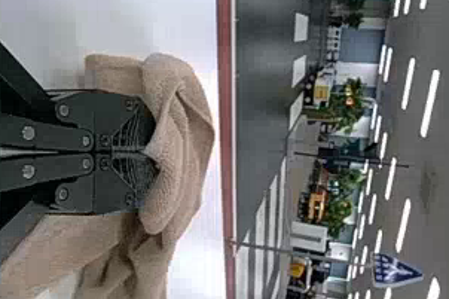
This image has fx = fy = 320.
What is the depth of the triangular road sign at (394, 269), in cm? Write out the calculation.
Real size ≈ 45.9 cm
Opposite edges: (373, 269), (417, 269)
Size in pixels = 417 - 373 = 44 px
Distance from the camera = focal length · real size / size in pixels = 320 · 45.9 / 44 = 333.8 cm
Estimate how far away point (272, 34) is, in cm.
464.0
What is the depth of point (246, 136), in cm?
385.7
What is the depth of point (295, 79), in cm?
693.4
